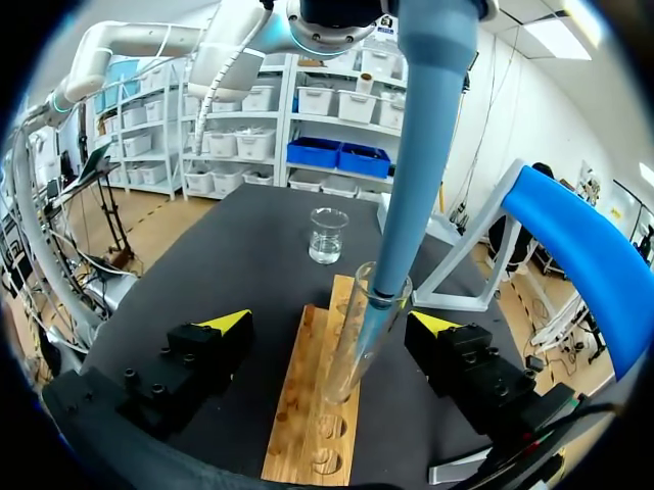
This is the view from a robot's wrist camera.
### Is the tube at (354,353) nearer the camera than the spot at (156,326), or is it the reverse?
The tube at (354,353)

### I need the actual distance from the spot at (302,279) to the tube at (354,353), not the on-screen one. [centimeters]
26.9 cm

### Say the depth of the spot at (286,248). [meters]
0.413 m

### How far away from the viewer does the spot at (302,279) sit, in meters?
0.352 m

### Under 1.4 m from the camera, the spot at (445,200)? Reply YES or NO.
NO

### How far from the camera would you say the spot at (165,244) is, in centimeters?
141.8 cm

